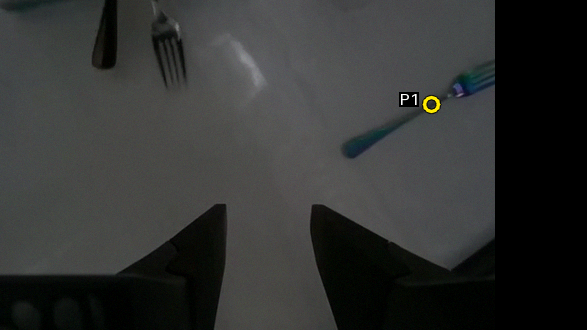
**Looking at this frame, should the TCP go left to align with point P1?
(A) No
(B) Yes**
A

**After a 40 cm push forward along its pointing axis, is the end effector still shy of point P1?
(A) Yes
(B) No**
B

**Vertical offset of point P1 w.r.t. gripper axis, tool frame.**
Up: 1.0 cm

